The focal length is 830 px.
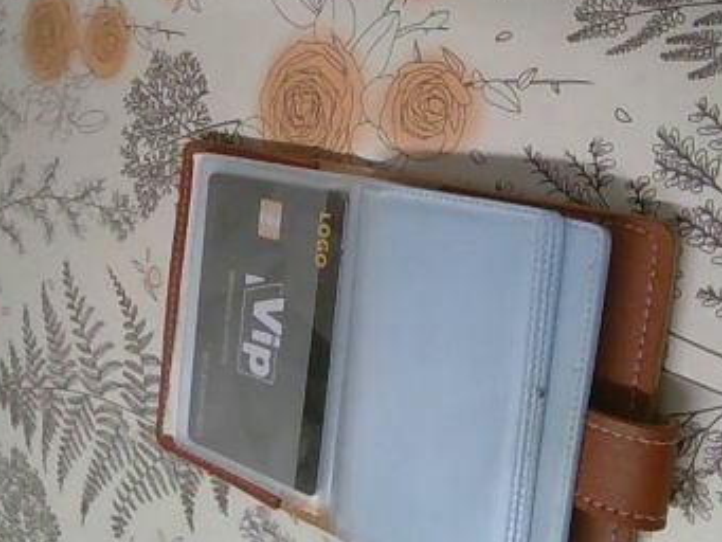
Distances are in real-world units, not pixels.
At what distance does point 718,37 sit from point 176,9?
0.177 metres

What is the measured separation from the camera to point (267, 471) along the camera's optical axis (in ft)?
0.811

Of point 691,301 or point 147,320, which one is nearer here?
point 691,301

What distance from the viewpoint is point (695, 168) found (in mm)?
172

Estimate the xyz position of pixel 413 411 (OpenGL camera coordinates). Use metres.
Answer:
(0.013, -0.034, -0.208)

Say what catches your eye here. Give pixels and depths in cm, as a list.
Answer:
- card holder (627,380): 17.6 cm

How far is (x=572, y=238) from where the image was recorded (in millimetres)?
177

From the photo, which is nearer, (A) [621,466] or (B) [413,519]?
(A) [621,466]

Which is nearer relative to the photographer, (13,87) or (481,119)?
(481,119)

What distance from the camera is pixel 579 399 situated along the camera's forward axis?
17.8 centimetres

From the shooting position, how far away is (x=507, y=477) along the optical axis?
0.191 metres

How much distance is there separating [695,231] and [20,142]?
10.82 inches

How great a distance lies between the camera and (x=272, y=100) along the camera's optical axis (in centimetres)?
24.7

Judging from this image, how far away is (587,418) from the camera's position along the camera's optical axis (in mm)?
178

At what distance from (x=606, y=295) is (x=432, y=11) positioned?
85 millimetres

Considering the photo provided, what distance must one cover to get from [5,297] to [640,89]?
0.283 m

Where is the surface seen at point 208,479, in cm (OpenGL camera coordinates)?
(-5.0, -6.8, -27.9)

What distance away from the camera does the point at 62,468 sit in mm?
335
